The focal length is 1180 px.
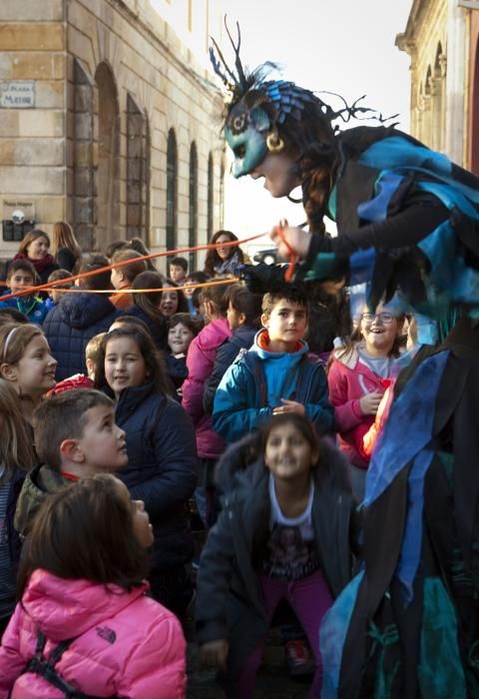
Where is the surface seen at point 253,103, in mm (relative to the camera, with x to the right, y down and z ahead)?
(43, -737, 3551)

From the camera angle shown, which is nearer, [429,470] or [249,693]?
[429,470]

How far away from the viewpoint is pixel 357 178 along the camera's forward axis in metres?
3.37

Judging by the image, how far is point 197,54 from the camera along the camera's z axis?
103ft

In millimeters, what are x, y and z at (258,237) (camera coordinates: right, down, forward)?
(56, -322, 3393)

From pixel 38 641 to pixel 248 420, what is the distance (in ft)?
7.28

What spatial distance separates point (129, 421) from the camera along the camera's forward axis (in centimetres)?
489

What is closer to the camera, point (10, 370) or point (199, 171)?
point (10, 370)

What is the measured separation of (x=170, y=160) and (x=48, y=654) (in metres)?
25.6

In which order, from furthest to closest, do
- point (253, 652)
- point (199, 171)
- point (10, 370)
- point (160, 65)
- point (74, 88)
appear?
point (199, 171), point (160, 65), point (74, 88), point (10, 370), point (253, 652)

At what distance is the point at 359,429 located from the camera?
18.8 feet

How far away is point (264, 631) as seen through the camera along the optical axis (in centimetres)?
418

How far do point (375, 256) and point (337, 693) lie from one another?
1.29 meters

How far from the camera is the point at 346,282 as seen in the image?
10.7 ft

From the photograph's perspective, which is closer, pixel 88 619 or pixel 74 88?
pixel 88 619

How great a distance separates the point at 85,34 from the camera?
1758 cm

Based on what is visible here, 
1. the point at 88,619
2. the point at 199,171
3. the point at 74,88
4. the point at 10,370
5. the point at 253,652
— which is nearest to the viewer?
the point at 88,619

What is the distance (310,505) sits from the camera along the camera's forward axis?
4.13 metres

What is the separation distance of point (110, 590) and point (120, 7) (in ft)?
60.9

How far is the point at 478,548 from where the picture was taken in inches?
129

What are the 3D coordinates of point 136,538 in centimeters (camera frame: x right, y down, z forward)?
(-30, 54, 340)

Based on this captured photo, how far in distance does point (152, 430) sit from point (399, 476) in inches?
67.1

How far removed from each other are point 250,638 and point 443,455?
120cm
